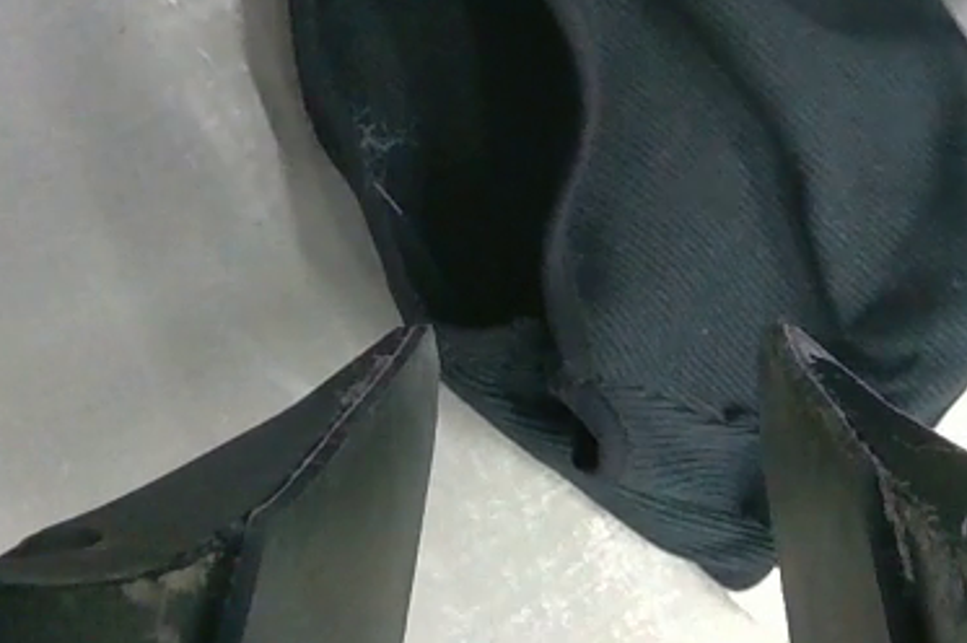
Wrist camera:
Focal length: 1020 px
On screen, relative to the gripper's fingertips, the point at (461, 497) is lower.
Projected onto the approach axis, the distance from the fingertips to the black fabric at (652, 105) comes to 54 millimeters.
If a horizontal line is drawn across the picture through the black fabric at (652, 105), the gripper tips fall below it.
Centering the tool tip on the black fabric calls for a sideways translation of 10 millimeters to the right.
